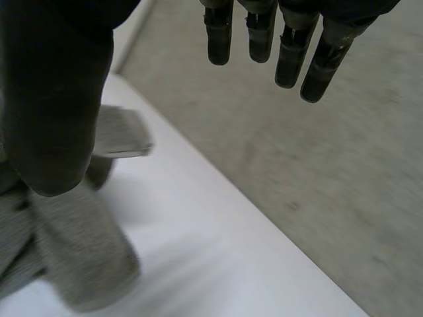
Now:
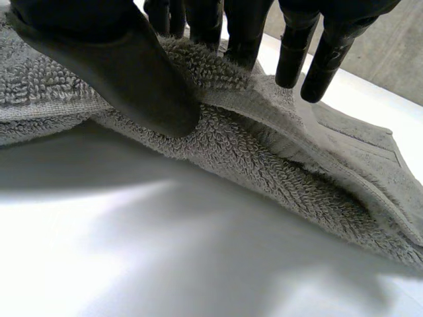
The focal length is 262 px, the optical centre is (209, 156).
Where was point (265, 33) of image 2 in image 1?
[153, 107]
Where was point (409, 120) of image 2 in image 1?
[231, 215]
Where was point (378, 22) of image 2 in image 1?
[231, 129]
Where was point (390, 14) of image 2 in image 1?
[238, 127]
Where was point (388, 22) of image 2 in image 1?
[237, 132]
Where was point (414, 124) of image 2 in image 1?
[233, 220]
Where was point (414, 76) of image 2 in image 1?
[248, 177]
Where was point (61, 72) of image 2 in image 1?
out of view
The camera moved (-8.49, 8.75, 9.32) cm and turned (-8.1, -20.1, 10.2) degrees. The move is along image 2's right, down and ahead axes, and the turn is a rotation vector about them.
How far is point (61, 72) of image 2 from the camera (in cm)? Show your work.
Match in image 1: out of view, so can't triangulate
Depth ~ 14.0 cm
